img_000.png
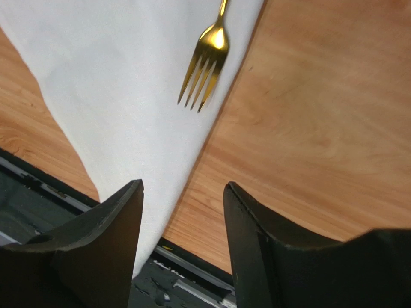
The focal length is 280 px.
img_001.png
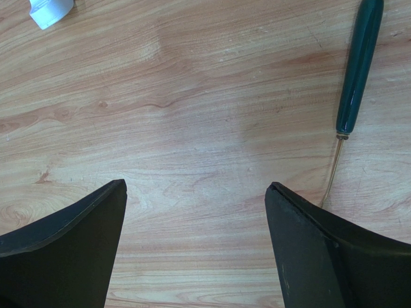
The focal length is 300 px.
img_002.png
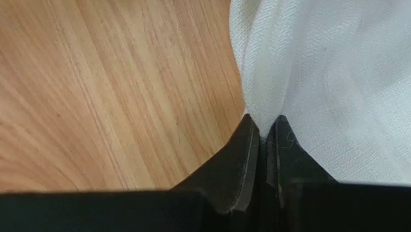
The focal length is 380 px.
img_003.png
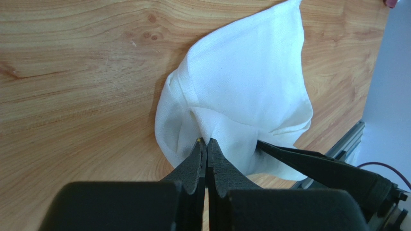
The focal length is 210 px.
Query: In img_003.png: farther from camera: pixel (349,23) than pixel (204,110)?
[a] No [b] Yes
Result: b
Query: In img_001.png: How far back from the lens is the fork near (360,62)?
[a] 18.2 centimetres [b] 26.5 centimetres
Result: a
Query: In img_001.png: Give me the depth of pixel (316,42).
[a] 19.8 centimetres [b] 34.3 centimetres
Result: a
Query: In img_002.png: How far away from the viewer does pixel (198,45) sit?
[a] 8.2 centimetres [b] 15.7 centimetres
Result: b
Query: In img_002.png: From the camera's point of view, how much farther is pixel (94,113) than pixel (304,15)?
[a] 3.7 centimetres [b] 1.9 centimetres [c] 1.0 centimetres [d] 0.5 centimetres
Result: a
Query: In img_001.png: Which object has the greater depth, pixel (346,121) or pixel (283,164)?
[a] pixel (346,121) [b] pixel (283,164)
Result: b
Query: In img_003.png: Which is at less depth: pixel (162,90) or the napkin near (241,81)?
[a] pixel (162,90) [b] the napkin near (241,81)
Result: a
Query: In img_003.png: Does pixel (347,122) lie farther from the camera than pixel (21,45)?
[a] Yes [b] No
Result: a
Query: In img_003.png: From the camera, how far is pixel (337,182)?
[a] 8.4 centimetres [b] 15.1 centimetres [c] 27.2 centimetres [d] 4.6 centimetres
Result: b
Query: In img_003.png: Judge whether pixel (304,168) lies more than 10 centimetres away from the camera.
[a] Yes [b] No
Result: a
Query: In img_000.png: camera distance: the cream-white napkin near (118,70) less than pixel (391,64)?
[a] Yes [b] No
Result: b
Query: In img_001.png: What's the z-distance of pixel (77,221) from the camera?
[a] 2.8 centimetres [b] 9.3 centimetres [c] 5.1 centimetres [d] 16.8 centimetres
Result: b
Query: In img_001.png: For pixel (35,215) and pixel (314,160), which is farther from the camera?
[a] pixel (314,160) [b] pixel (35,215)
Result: b
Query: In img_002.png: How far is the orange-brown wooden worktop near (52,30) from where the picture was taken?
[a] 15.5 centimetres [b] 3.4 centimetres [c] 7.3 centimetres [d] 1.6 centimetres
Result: a
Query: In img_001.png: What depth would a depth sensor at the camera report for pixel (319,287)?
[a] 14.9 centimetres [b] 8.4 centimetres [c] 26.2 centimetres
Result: b
